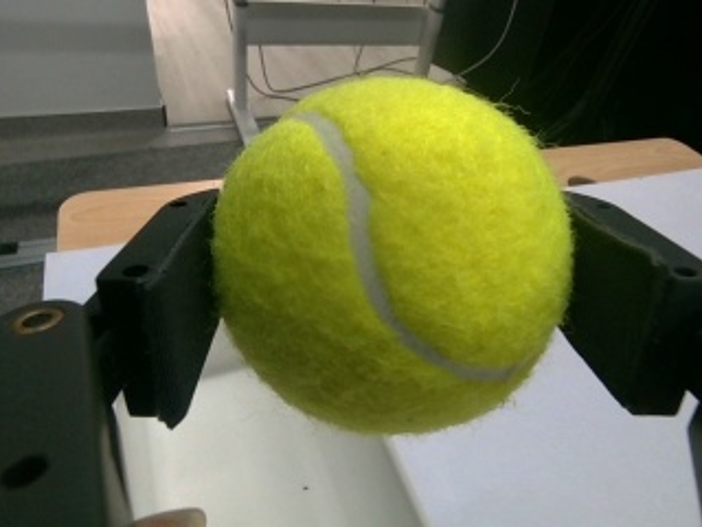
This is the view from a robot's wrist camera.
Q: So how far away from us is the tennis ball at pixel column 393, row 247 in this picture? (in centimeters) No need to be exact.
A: 6cm
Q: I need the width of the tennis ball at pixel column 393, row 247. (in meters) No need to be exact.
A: 0.05m
